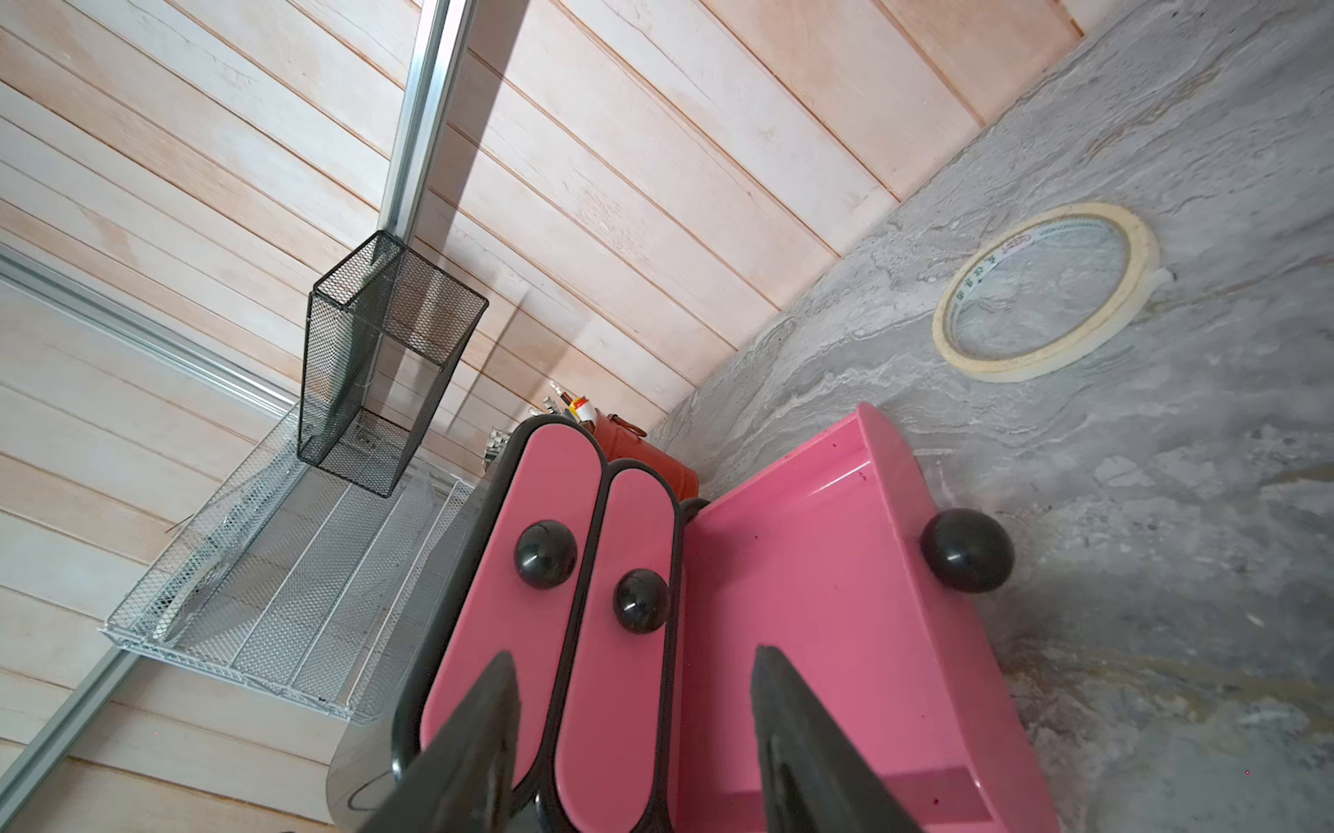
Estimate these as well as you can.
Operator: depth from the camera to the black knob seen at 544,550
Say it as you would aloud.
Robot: twenty-two centimetres
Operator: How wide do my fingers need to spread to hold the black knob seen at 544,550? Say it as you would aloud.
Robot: three centimetres
